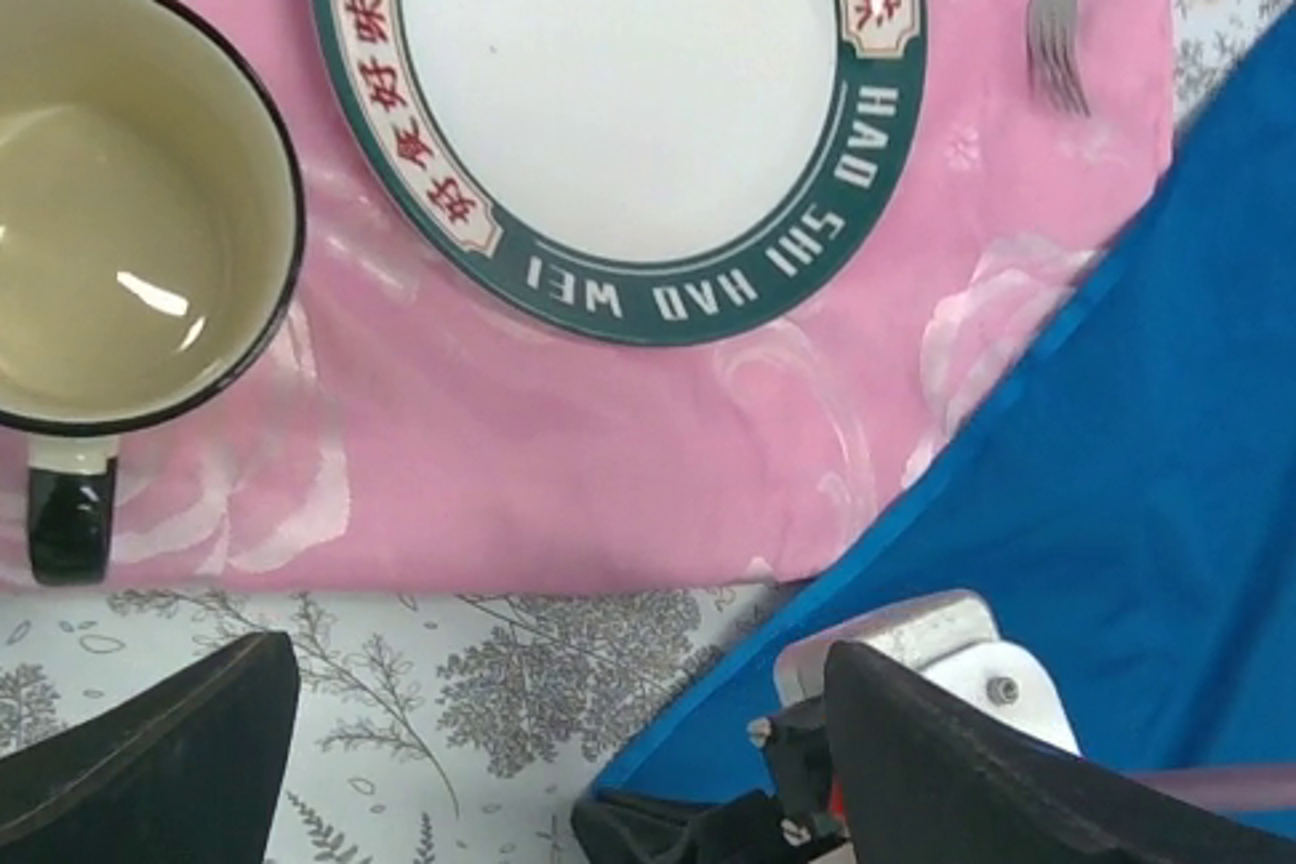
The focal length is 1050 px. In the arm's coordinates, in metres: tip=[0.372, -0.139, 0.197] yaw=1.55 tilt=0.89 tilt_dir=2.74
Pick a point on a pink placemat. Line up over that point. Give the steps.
Pink placemat: at (422, 441)
Going straight down, the gripper lands at: (326, 563)
Error right in the picture ≈ 0.028 m
Error up in the picture ≈ 0.035 m
Picture right, in the arm's axes = (cos(yaw), sin(yaw)) = (cos(1.55), sin(1.55)) = (0.021, 1.000)
Picture up, in the arm's axes = (-sin(yaw), cos(yaw)) = (-1.000, 0.021)
Move = error right × picture right + error up × picture up = 0.028 × (0.021, 1.000) + 0.035 × (-1.000, 0.021) = (-0.034, 0.029) m
Goal = tip + move = (0.372, -0.139) + (-0.034, 0.029) = (0.338, -0.110) m
Length of the move = √((-0.034)² + 0.029²) = 0.045 m
Lined up already (within 0.02 m)? 0.045 ≥ 0.02, so no
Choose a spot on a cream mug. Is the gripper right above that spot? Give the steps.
Cream mug: at (49, 180)
Going straight down, the gripper lands at: (326, 563)
Error right in the picture ≈ -0.068 m
Error up in the picture ≈ 0.100 m
Picture right, in the arm's axes = (cos(yaw), sin(yaw)) = (cos(1.55), sin(1.55)) = (0.021, 1.000)
Picture up, in the arm's axes = (-sin(yaw), cos(yaw)) = (-1.000, 0.021)
Move = error right × picture right + error up × picture up = -0.068 × (0.021, 1.000) + 0.100 × (-1.000, 0.021) = (-0.101, -0.066) m
Goal = tip + move = (0.372, -0.139) + (-0.101, -0.066) = (0.271, -0.205) m
Length of the move = √((-0.101)² + (-0.066)²) = 0.121 m
Lined up (within 0.02 m)? 0.121 ≥ 0.02, so no
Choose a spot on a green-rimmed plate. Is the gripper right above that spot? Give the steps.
Green-rimmed plate: at (636, 100)
Going straight down, the gripper lands at: (326, 563)
Error right in the picture ≈ 0.096 m
Error up in the picture ≈ 0.141 m
Picture right, in the arm's axes = (cos(yaw), sin(yaw)) = (cos(1.55), sin(1.55)) = (0.021, 1.000)
Picture up, in the arm's axes = (-sin(yaw), cos(yaw)) = (-1.000, 0.021)
Move = error right × picture right + error up × picture up = 0.096 × (0.021, 1.000) + 0.141 × (-1.000, 0.021) = (-0.139, 0.099) m
Goal = tip + move = (0.372, -0.139) + (-0.139, 0.099) = (0.233, -0.040) m
Length of the move = √((-0.139)² + 0.099²) = 0.171 m
Lined up (within 0.02 m)? 0.171 ≥ 0.02, so no
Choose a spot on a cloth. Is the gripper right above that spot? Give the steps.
Cloth: at (1188, 502)
Going straight down, the gripper lands at: (326, 563)
Error right in the picture ≈ 0.362 m
Error up in the picture ≈ 0.015 m
Picture right, in the arm's axes = (cos(yaw), sin(yaw)) = (cos(1.55), sin(1.55)) = (0.021, 1.000)
Picture up, in the arm's axes = (-sin(yaw), cos(yaw)) = (-1.000, 0.021)
Move = error right × picture right + error up × picture up = 0.362 × (0.021, 1.000) + 0.015 × (-1.000, 0.021) = (-0.007, 0.362) m
Goal = tip + move = (0.372, -0.139) + (-0.007, 0.362) = (0.365, 0.223) m
Length of the move = √((-0.007)² + 0.362²) = 0.362 m
Lined up (within 0.02 m)? 0.362 ≥ 0.02, so no
